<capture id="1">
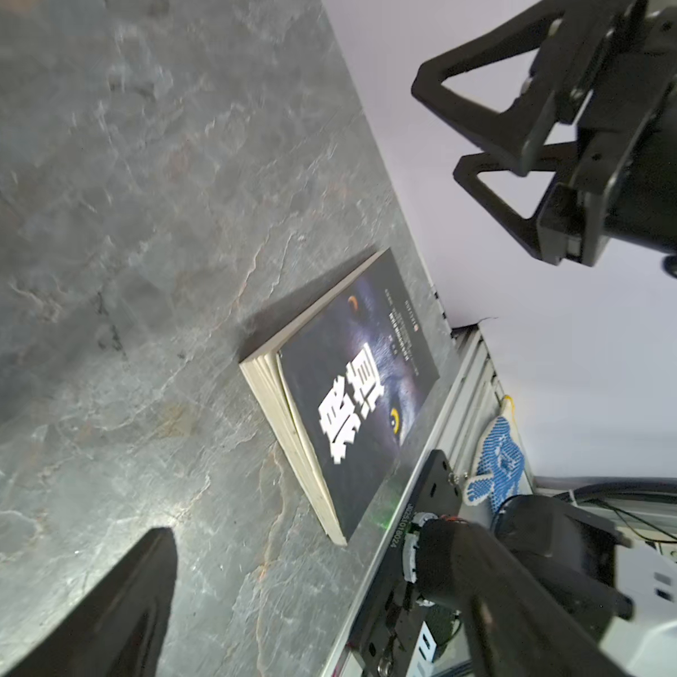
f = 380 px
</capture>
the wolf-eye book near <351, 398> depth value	29.4 cm
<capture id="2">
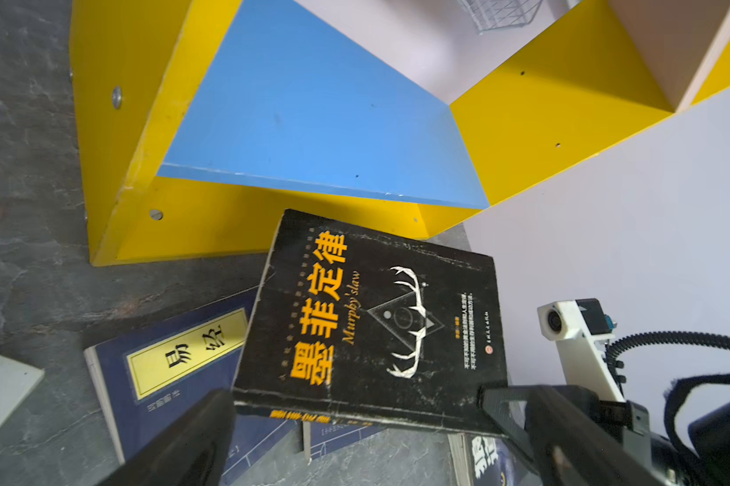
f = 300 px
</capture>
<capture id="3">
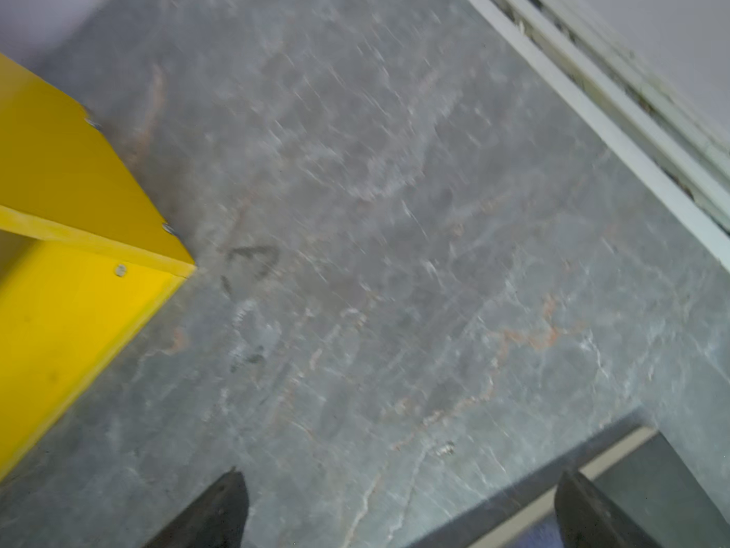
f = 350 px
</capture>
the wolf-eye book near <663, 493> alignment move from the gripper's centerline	Right 13.2 cm, then down 7.4 cm
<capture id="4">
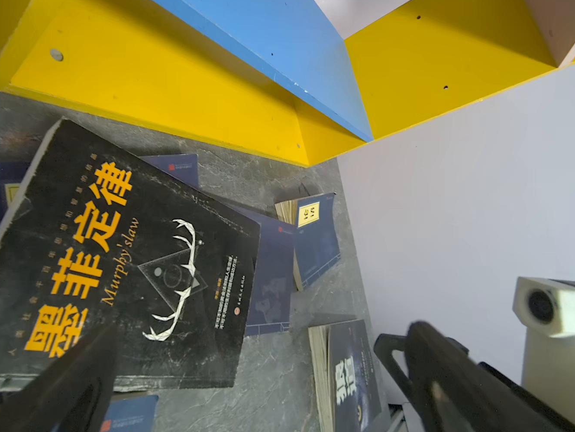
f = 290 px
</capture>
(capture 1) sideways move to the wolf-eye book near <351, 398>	Right 3.6 cm
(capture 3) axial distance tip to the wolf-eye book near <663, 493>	5.0 cm
